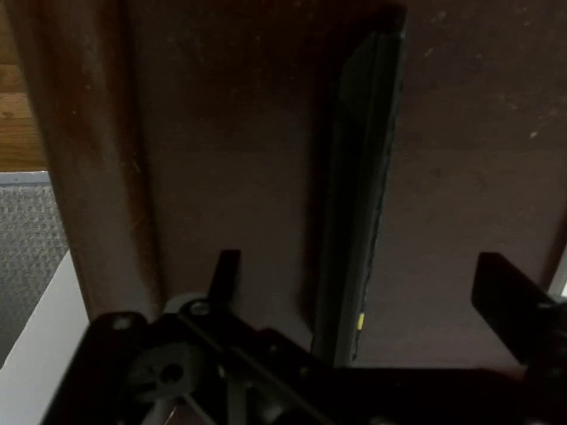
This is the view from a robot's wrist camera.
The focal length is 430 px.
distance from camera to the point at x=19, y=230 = 100.9 cm
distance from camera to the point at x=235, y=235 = 23.6 cm
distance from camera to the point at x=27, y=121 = 89.8 cm
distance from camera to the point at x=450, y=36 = 18.9 cm
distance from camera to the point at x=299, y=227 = 23.7 cm
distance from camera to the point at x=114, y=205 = 19.5 cm
